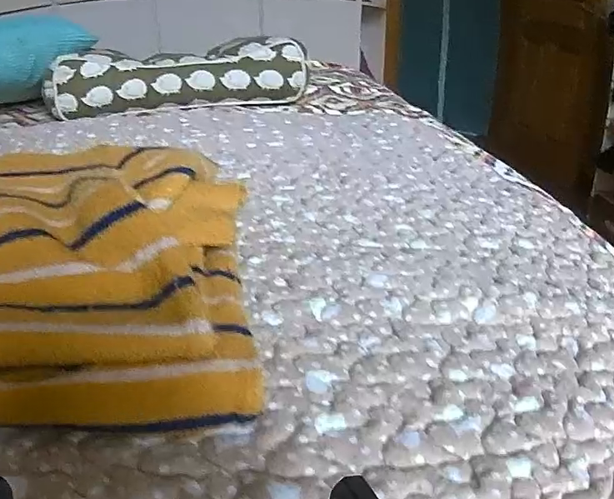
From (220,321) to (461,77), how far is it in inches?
132.09

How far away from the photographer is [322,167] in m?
0.52

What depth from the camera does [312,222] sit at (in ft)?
1.28

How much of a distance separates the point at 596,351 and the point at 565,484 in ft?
0.38

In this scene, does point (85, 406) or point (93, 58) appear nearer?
point (85, 406)

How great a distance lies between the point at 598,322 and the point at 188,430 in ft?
0.88

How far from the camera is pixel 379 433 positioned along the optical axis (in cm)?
19.8

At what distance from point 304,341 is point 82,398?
0.11 meters

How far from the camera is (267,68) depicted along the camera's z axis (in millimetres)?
809

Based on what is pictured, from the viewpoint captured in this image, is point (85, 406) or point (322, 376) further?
point (322, 376)

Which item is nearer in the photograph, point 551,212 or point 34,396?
point 34,396

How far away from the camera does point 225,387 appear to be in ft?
0.60

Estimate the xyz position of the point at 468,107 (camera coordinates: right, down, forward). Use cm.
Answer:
(112.3, -97.2, 326.4)

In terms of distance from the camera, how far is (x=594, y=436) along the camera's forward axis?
0.673 feet

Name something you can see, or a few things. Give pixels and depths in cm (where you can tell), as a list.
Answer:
- beige quilted bed cover [472, 354]: 25.3 cm
- green patterned bolster [181, 83]: 76.8 cm
- wooden door [547, 21]

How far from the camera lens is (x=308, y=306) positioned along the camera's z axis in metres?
0.28

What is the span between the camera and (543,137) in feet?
9.03

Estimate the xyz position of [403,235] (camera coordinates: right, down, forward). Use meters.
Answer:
(0.073, -0.012, 0.379)
